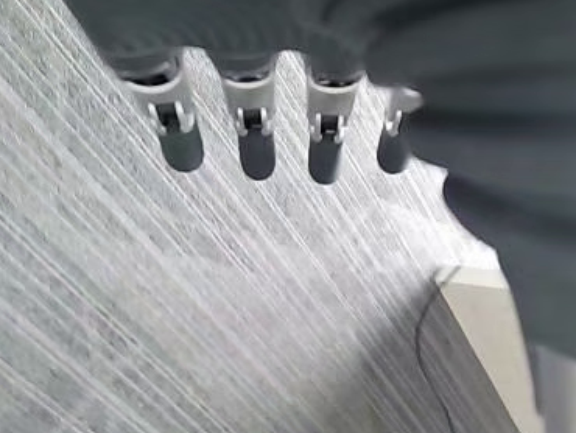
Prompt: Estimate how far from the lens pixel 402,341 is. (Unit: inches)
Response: About 40.3 inches

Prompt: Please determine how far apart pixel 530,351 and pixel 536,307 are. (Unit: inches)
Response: About 0.5 inches

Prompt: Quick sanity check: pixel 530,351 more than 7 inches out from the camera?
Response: No

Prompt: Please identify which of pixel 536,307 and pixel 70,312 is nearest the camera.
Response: Pixel 536,307

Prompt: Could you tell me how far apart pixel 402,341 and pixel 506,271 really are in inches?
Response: About 39.7 inches

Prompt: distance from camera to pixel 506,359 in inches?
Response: About 44.6 inches

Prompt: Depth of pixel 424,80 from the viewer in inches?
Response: About 2.6 inches

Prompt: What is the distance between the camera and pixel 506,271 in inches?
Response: About 2.9 inches

